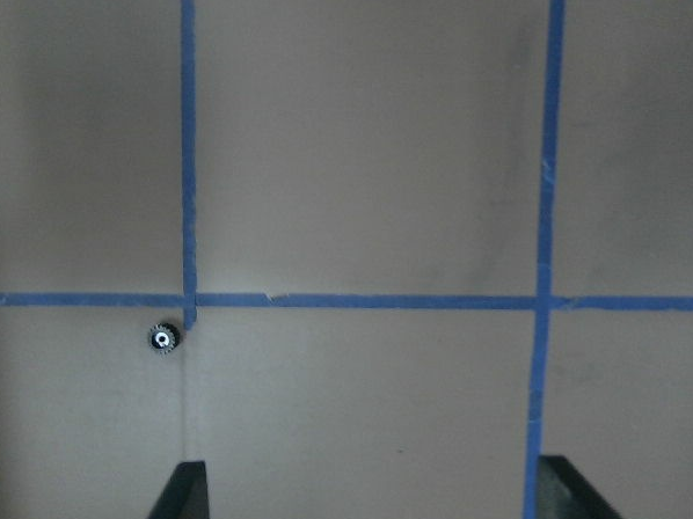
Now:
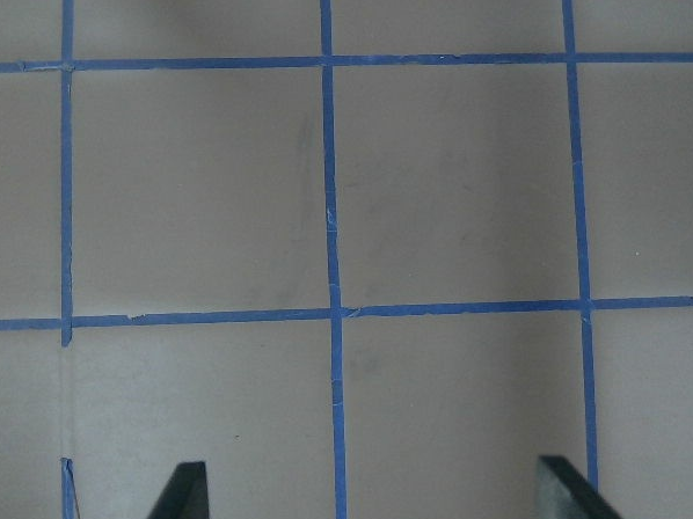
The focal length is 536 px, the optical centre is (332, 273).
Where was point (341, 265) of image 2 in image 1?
[555, 239]
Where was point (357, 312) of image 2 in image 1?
[573, 303]
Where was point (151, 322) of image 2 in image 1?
[296, 304]
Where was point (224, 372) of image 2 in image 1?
[388, 372]
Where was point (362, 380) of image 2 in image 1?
[570, 393]
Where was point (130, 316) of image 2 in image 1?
[269, 296]
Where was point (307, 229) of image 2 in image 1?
[512, 187]
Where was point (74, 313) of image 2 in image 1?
[199, 289]
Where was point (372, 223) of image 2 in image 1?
[605, 180]
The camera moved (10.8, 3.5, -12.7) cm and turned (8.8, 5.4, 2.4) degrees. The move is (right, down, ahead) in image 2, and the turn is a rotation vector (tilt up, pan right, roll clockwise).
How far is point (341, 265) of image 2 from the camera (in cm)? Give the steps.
Match in image 1: (555, 239)
Lens distortion: small
With the camera's turn undone = (555, 239) rotated by (-8.8, -5.4, -2.4) degrees = (498, 313)
Disparity in x = 498 - 341 = 157 px
Pixels from centre = 498 - 332 = 166 px
Depth = (focal length * move right - pixels from centre * move ahead) / disparity = (536 * 10.8 - 166 * (-12.7)) / 157 = (5788.8 - (-2108.2)) / 157 = 7897 / 157 = 50.3 cm
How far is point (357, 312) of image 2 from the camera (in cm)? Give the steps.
Match in image 1: (573, 303)
Lens distortion: small
With the camera's turn undone = (573, 303) rotated by (-8.8, -5.4, -2.4) degrees = (521, 375)
Disparity in x = 521 - 357 = 164 px
Pixels from centre = 521 - 332 = 189 px
Depth = (focal length * move right - pixels from centre * move ahead) / disparity = (536 * 10.8 - 189 * (-12.7)) / 164 = (5788.8 - (-2400.3)) / 164 = 8189.1 / 164 = 49.9 cm
